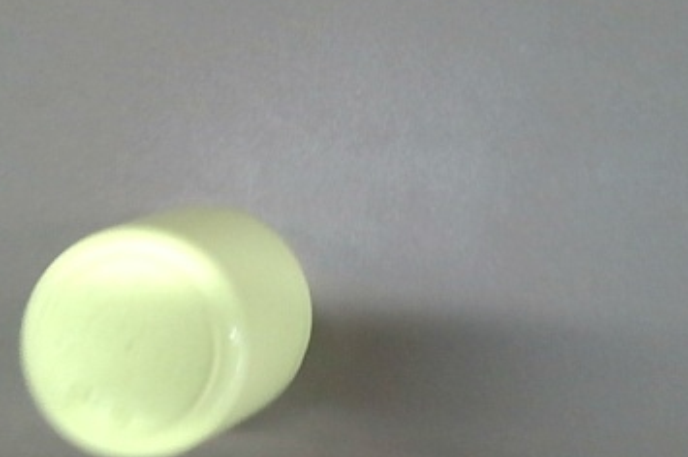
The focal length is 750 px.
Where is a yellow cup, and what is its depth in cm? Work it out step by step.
Position in the image: (165, 326)
Edge pixels: (115, 228), (217, 432)
Apparent span = sqrt((217 - 115)^2 + (432 - 228)^2) = 228 px
Physical span ≈ 5.4 cm
Depth = focal length * physical span / apparent span = 750 * 5.4 / 228 = 17.8 cm
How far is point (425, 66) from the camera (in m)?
0.253
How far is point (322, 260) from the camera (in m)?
0.256
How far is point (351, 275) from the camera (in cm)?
25.5
